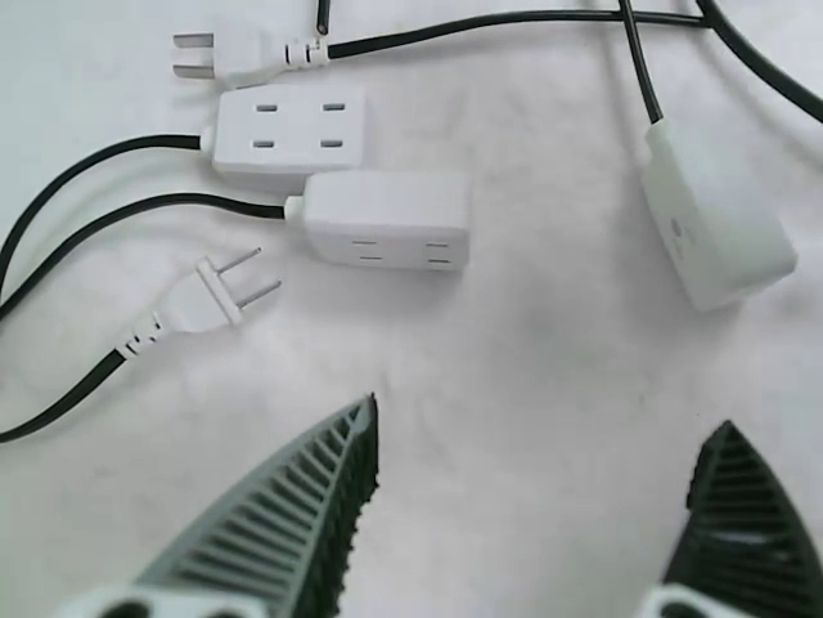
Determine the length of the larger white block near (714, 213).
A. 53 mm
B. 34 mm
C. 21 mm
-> A
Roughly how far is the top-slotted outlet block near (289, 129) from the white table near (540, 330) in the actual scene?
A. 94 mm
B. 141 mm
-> A
